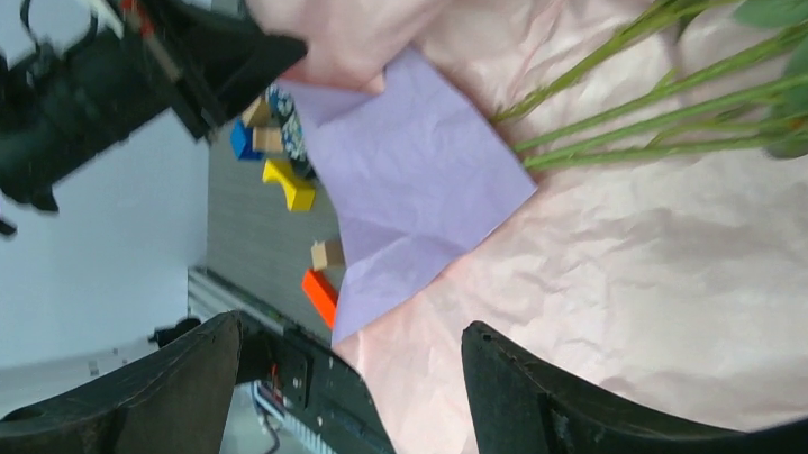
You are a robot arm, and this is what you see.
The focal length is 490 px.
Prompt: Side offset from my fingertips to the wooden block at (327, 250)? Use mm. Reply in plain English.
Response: Laterally, the wooden block at (327, 250) lies away from the gripper tips by 29mm to the left.

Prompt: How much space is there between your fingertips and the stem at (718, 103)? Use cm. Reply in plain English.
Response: The separation between the fingertips and the stem at (718, 103) measures 20.9cm.

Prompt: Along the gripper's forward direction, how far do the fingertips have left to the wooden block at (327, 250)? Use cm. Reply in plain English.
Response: Along the gripper's pointing direction, the wooden block at (327, 250) lies ahead of the fingertips by 24.0cm.

